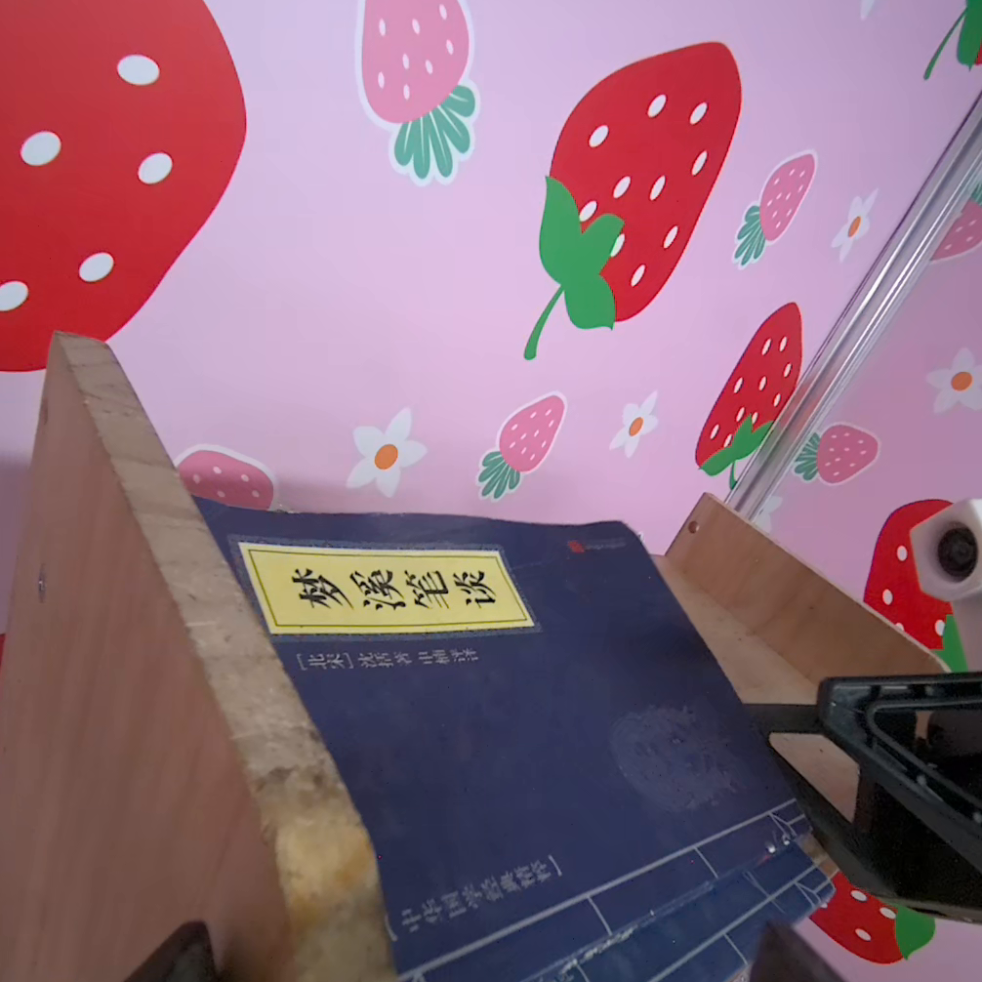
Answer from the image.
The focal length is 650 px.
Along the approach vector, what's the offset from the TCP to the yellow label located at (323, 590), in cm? About 10.3 cm.
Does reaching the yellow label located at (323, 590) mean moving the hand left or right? Left.
